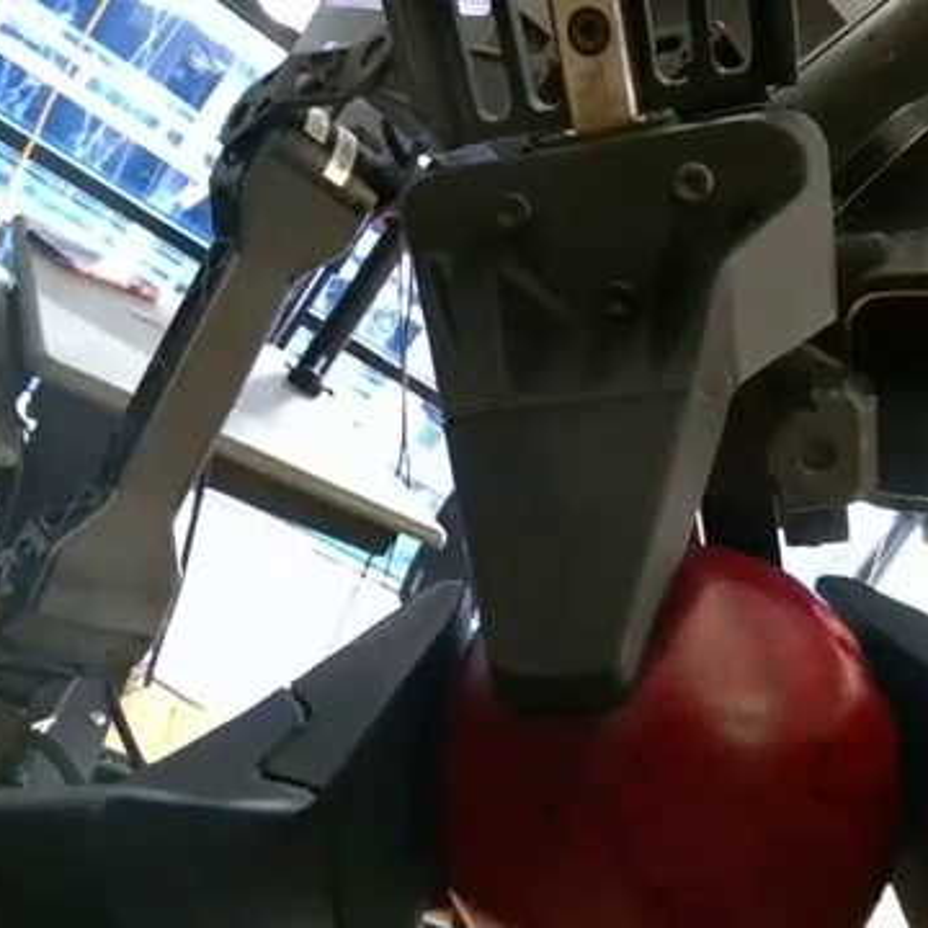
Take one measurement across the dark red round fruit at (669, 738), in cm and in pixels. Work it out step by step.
Actual size ≈ 4.2 cm
Edges: (449, 738), (895, 738)
Apparent size = 895 - 449 = 446 px
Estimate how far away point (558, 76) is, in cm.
12.3
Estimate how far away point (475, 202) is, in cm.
11.3
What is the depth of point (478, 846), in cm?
7.4
